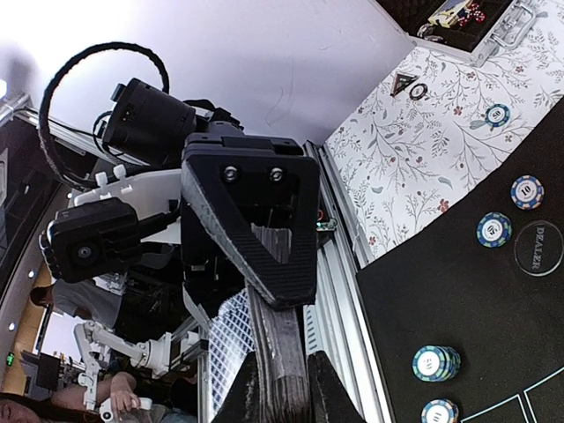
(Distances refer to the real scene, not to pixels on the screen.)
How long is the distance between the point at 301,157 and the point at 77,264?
5.02 inches

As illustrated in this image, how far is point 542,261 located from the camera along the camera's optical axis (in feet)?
0.759

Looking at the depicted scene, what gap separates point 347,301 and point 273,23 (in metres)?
0.560

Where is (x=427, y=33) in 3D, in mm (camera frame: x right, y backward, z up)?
(289, -484, 356)

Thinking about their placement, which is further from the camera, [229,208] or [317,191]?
[317,191]

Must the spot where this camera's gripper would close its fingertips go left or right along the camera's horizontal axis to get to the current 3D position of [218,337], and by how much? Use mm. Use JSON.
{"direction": "left", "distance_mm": 26}

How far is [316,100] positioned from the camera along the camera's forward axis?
2.258 feet

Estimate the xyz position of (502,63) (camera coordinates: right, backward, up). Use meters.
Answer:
(0.345, -0.347, 0.232)

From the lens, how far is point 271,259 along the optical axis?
10.1 centimetres

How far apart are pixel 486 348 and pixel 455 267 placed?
0.353 feet

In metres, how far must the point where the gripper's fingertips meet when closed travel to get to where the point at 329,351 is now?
0.382

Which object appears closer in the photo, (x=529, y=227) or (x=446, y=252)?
(x=529, y=227)

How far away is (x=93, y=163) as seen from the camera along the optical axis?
791 mm

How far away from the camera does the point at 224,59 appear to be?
59.7 cm

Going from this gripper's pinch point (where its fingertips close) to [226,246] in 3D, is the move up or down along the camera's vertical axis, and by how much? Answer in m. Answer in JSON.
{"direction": "up", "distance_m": 0.039}

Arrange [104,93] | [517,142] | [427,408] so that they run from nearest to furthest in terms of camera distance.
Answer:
[427,408]
[517,142]
[104,93]

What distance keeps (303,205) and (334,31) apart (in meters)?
0.600

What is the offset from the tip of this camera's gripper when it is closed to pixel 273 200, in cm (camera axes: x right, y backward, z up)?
(-0.6, -4.8, 5.7)

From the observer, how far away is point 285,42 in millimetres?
584

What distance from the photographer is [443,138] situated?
0.411 metres

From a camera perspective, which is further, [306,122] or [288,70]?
[306,122]

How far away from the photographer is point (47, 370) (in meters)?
2.074

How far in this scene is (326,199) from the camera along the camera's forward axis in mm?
592

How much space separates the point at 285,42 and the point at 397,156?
34.8 cm

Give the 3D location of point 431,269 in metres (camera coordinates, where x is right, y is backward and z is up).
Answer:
(0.188, -0.348, -0.075)

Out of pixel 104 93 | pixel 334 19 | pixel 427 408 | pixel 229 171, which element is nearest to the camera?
pixel 229 171

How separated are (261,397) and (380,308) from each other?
1.175 feet
